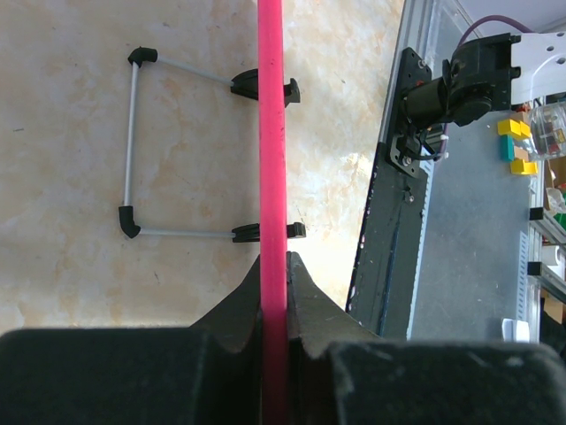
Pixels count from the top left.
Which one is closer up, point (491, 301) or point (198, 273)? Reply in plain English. Of point (491, 301) and point (198, 273), the one in front from the camera's view is point (198, 273).
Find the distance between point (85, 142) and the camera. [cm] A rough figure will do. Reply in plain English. Point (85, 142) has a depth from the camera of 29 centimetres.
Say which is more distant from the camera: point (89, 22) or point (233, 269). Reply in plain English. Of point (89, 22) and point (233, 269), the more remote from the camera is point (233, 269).
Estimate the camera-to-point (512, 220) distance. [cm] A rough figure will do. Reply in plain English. From the lens, point (512, 220) is about 78 centimetres away.
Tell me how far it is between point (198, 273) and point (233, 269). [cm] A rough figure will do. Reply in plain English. The Euclidean distance from point (198, 273) to point (233, 269) measures 4 centimetres.
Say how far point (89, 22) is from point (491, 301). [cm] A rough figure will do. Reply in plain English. distance from point (89, 22) to point (491, 301) is roughly 72 centimetres
